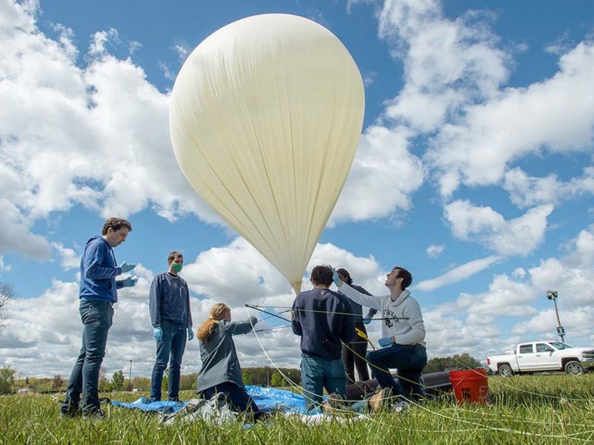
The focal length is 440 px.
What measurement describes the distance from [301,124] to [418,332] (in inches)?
108

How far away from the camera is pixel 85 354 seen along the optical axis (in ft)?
12.9

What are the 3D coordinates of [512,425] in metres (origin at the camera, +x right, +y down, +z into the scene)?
(1.09, 1.03, 2.31)

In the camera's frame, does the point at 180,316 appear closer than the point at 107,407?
No

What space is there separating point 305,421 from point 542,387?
476cm

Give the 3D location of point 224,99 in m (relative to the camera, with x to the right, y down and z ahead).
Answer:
(-0.90, -1.52, 5.43)

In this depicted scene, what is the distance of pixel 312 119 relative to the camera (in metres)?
5.48

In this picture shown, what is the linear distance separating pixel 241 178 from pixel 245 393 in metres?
2.63

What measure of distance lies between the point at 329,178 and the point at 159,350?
3114 millimetres

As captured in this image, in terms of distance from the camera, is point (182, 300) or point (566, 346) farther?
point (566, 346)

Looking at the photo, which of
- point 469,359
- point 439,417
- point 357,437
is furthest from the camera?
point 469,359

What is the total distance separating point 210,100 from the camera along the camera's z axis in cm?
551

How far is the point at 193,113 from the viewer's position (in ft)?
18.5

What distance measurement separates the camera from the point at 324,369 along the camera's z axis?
178 inches

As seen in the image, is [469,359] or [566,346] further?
[566,346]

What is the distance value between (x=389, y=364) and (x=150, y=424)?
289 centimetres

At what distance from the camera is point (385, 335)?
545 centimetres

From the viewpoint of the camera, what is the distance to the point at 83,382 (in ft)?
12.4

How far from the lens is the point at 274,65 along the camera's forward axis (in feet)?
17.6

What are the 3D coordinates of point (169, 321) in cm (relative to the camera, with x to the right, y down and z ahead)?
(-167, 128, 571)

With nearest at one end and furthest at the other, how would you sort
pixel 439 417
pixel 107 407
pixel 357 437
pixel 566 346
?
pixel 357 437
pixel 439 417
pixel 107 407
pixel 566 346

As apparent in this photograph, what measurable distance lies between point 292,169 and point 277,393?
2.97m

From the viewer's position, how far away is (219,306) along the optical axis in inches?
181
